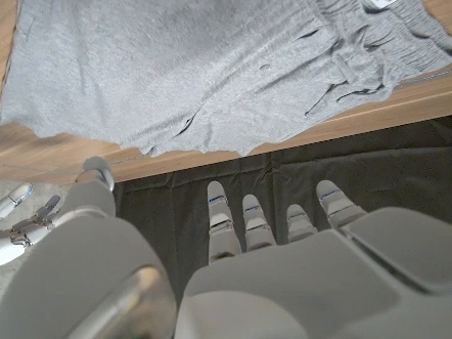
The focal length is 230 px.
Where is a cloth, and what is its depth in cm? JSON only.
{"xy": [162, 76], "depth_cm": 29.0}
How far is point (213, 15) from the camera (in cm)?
21.7
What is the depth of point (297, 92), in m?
0.339
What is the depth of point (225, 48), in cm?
25.4
